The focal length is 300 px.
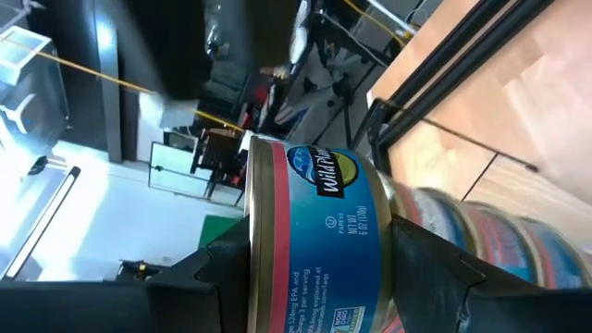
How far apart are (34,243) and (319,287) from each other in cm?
437.9

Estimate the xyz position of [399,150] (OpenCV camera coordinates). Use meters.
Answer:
(0.163, -0.031, 0.486)

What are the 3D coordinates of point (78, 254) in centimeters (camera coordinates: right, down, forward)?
(-251.1, 97.1, 337.4)

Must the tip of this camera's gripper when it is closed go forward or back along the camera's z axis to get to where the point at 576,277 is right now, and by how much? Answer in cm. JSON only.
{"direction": "forward", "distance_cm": 3.2}

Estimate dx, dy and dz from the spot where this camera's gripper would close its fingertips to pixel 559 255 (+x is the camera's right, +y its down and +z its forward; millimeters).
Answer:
(114, 22, 32)

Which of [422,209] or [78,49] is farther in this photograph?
[78,49]

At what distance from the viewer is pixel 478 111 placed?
1.173 ft

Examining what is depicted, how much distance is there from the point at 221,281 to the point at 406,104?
48.6 centimetres

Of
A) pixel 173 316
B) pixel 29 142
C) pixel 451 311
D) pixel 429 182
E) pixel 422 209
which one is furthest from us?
pixel 29 142

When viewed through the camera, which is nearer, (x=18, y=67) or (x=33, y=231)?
(x=18, y=67)

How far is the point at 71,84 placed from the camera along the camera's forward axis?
3.033 m

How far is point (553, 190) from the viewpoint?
22.0 centimetres

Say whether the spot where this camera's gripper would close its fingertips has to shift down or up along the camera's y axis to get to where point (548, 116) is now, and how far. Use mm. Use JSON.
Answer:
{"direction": "up", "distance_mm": 70}

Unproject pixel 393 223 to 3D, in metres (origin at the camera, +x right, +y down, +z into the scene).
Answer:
(0.029, 0.017, 0.093)

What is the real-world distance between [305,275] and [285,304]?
0.033 feet

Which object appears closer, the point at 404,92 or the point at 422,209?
the point at 422,209

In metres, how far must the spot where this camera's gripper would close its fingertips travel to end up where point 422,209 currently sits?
0.054

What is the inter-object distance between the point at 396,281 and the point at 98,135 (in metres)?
4.300

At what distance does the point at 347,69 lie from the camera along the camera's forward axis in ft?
8.270

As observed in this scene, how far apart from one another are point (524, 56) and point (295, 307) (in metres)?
0.376

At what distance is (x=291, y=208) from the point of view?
0.289 feet

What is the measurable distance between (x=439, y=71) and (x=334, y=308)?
1.458ft

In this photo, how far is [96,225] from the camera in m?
3.534

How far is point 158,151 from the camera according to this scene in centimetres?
331.4

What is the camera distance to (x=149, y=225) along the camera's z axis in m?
3.711

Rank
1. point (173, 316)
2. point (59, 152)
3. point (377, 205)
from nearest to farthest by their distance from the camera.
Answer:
point (173, 316), point (377, 205), point (59, 152)

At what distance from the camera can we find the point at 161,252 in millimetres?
3626
